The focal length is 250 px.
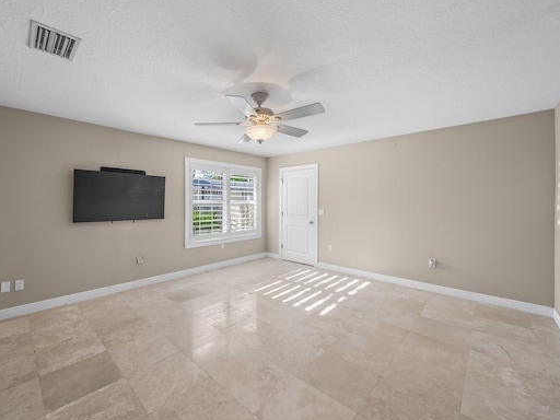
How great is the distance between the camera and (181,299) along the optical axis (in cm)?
349

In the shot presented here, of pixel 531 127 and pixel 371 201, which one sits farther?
pixel 371 201

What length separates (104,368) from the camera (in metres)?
2.01

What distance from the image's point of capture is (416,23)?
5.57ft

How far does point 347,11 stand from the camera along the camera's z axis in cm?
154

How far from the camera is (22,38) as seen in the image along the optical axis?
5.11 ft

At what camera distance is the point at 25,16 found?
4.51 feet

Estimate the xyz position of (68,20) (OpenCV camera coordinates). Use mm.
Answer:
(-1350, -1206, 1431)

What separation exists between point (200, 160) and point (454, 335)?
441cm

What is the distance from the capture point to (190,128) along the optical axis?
3696 millimetres

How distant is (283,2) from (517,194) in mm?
3856

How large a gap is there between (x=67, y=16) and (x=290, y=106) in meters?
2.10

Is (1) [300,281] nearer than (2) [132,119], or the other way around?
(2) [132,119]

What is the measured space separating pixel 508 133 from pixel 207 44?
3.97 m

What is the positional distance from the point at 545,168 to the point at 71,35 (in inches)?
200

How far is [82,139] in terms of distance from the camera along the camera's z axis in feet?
10.6

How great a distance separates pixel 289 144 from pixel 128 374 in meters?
4.15

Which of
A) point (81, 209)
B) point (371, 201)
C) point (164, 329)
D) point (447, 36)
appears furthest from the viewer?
point (371, 201)

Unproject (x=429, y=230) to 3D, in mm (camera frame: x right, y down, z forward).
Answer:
(2275, 304, 4281)

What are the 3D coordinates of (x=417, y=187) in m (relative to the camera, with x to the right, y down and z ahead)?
(2.15, -0.37, 4.35)

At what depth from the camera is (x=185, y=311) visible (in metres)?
3.13

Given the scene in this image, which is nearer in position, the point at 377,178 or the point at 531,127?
the point at 531,127

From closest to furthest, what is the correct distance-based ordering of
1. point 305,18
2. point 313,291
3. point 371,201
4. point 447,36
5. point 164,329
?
point 305,18 < point 447,36 < point 164,329 < point 313,291 < point 371,201
